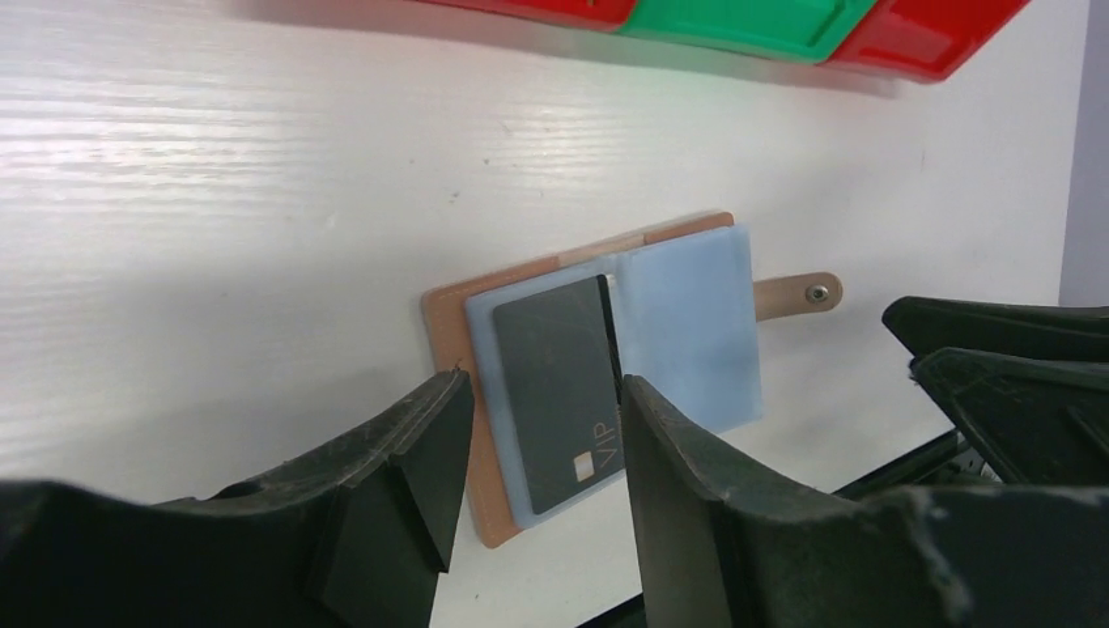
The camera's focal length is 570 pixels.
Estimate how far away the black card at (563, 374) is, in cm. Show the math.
Physical size ~ 8.5 cm
Edge pixels: (547, 290), (586, 488)
Size in pixels = sqrt((586 - 547)**2 + (488 - 290)**2) = 202 px
Distance from the camera = focal length * physical size / size in pixels = 570 * 8.5 / 202 = 24.0 cm
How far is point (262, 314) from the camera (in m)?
0.170
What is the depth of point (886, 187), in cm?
36.3
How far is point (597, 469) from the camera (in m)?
0.239
